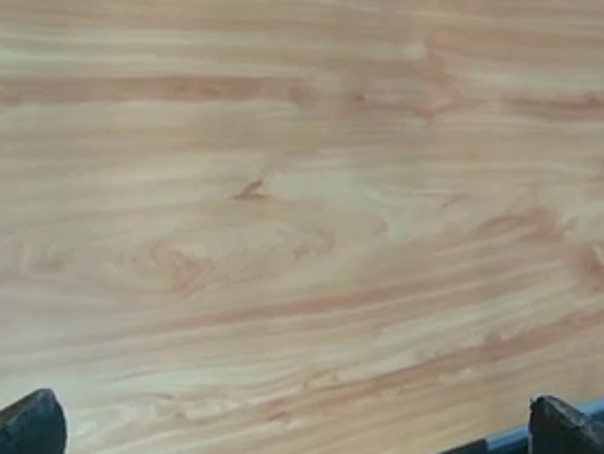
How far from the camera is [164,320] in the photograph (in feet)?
1.62

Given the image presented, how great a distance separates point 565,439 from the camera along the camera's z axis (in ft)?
0.41

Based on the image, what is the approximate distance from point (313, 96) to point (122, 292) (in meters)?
0.18

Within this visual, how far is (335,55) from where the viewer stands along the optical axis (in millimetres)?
578

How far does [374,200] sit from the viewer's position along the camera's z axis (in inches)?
23.35

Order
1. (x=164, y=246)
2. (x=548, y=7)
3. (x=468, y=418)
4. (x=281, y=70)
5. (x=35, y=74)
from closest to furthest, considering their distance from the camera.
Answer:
(x=35, y=74) → (x=164, y=246) → (x=281, y=70) → (x=468, y=418) → (x=548, y=7)

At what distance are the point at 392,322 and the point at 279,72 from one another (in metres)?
0.19

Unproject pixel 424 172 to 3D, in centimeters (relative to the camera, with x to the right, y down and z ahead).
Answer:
(8.9, -3.9, 62.2)

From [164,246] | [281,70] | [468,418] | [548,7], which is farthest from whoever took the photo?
[548,7]

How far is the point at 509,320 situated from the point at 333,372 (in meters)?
0.18

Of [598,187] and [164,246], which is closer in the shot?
[164,246]

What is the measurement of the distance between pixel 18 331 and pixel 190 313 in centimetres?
10.3

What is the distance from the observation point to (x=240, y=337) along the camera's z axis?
522 mm

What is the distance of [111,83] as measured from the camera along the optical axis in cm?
48.2

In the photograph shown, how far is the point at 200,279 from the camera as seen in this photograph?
509mm

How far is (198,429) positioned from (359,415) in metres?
0.13

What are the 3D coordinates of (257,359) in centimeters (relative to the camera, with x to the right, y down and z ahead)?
(-2.8, 8.4, 52.9)

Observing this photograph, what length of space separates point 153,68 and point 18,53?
0.255 feet

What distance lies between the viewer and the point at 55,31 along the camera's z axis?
1.524 ft

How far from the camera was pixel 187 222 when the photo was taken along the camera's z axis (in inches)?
19.90

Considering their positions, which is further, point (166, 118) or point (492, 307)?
point (492, 307)

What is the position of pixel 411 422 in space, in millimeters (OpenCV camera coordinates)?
(79, 141, 604)
